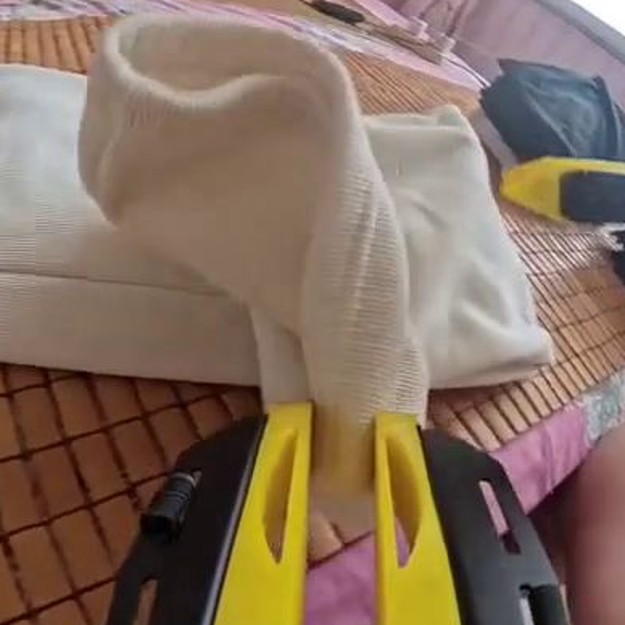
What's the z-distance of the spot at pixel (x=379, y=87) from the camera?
844 mm from the camera.

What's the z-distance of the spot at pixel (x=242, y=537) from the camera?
76 mm from the camera.

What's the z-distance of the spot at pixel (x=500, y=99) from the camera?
776 mm from the camera.

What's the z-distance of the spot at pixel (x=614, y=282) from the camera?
700 mm from the camera.

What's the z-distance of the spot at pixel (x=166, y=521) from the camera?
77 mm from the camera.

